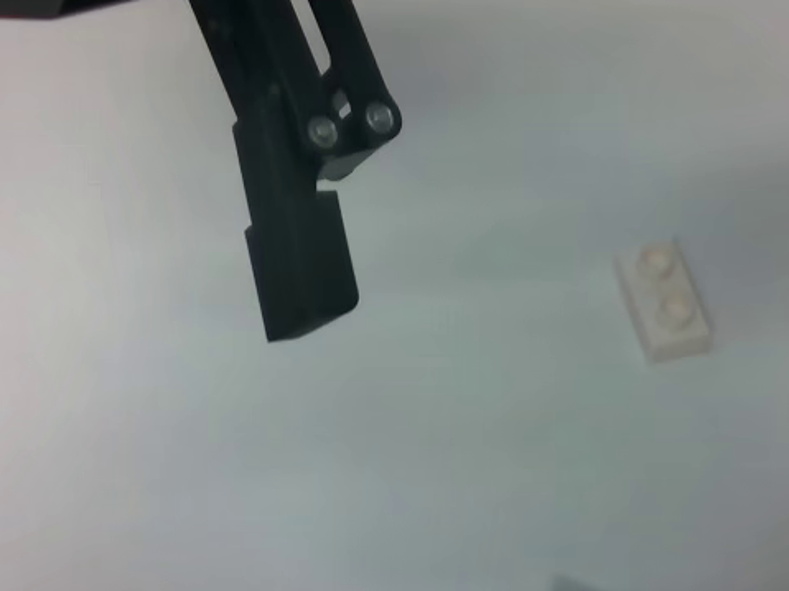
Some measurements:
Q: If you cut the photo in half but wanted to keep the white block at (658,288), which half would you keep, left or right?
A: right
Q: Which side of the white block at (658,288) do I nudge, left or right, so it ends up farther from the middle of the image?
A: left
